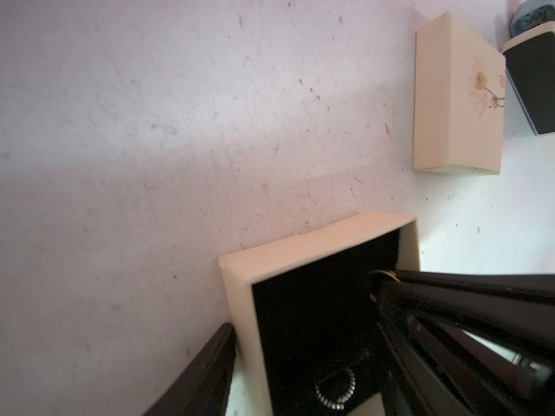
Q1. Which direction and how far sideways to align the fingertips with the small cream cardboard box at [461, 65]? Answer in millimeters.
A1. Around 99 mm right.

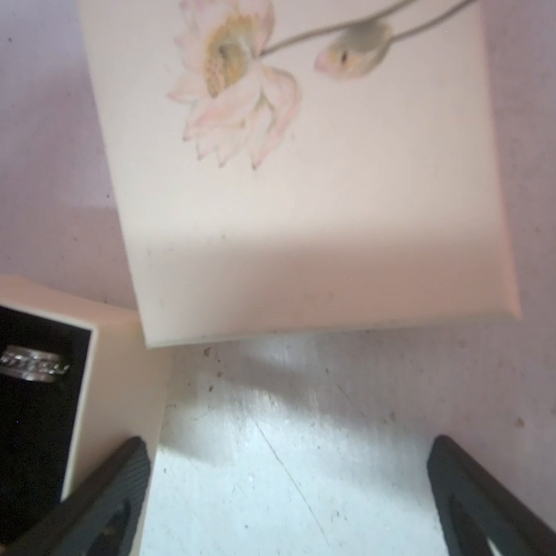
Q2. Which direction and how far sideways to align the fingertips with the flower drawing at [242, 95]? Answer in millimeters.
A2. Around 12 mm left.

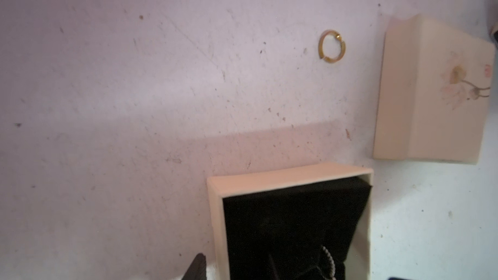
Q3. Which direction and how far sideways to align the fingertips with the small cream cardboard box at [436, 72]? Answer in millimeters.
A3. Around 133 mm right.

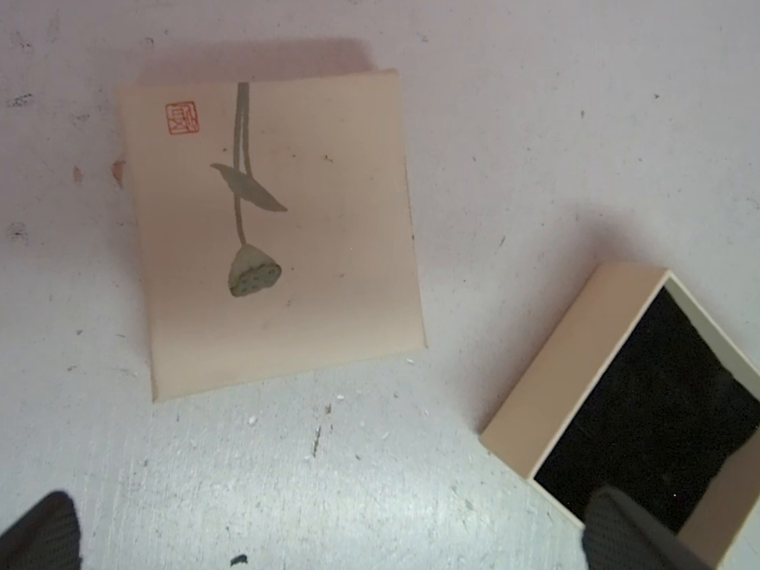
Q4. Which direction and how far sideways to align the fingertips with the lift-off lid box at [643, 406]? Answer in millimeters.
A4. Around 112 mm right.

